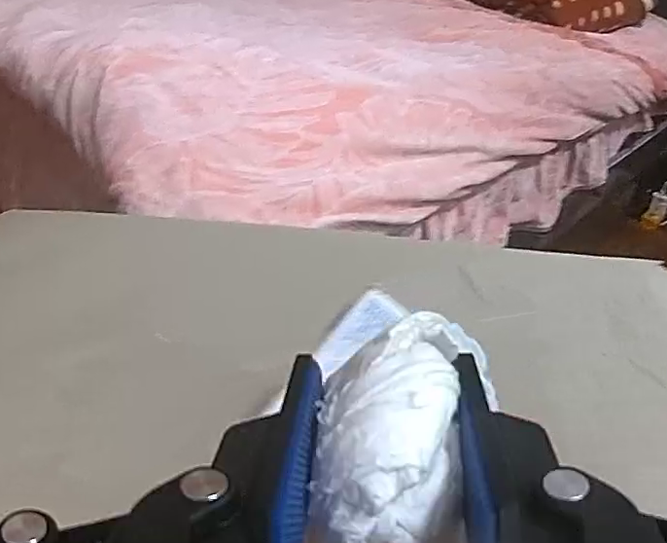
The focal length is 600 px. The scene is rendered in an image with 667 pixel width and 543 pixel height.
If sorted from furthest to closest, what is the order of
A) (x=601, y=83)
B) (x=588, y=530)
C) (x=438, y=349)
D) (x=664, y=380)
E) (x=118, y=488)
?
(x=601, y=83), (x=664, y=380), (x=118, y=488), (x=438, y=349), (x=588, y=530)

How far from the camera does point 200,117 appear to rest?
622 millimetres

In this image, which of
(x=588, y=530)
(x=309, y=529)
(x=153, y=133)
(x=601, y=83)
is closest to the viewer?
(x=588, y=530)

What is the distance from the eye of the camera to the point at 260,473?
3.40 inches

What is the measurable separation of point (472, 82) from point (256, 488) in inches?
33.83

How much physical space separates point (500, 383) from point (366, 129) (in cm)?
42.9

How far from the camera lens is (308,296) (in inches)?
15.98

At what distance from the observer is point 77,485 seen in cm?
26.4

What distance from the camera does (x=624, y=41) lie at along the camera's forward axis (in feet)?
4.587

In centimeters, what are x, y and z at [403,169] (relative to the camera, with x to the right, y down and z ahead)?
(8.3, -12.1, 70.2)

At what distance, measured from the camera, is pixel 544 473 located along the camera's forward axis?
0.278 ft

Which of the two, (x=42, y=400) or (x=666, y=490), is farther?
(x=42, y=400)

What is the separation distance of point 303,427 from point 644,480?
264 millimetres

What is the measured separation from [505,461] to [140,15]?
1.093 m

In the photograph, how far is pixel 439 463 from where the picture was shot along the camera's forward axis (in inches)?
3.95

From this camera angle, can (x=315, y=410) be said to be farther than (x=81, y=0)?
No

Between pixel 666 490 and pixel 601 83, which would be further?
pixel 601 83

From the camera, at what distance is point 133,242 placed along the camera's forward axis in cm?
44.6

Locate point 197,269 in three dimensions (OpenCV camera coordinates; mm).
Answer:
(-97, -1, 423)

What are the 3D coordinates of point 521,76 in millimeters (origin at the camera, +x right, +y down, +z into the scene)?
(311, -324, 926)

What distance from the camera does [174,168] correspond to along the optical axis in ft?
1.850

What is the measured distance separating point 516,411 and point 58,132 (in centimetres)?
66.8

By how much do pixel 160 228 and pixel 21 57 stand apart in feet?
1.772
